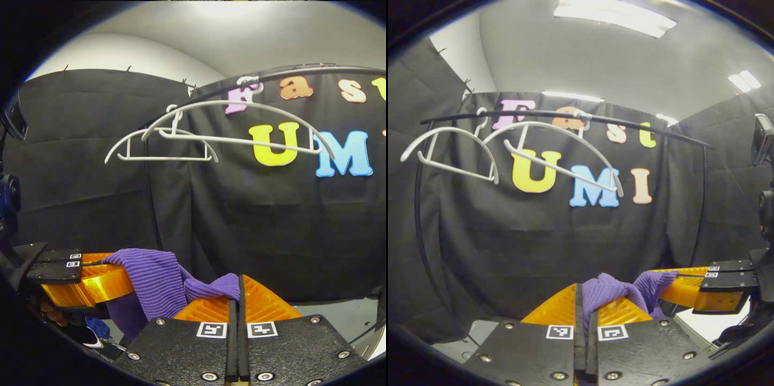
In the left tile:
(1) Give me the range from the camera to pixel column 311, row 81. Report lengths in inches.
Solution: 28.4 inches
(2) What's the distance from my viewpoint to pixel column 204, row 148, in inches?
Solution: 48.9 inches
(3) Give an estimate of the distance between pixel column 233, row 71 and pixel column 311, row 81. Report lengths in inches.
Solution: 79.6 inches
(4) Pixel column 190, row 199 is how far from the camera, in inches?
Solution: 50.8 inches
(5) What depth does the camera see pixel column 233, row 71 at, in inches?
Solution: 84.5 inches
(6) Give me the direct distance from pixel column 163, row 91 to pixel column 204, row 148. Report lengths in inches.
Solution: 27.0 inches
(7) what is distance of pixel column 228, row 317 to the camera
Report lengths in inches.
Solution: 2.9 inches
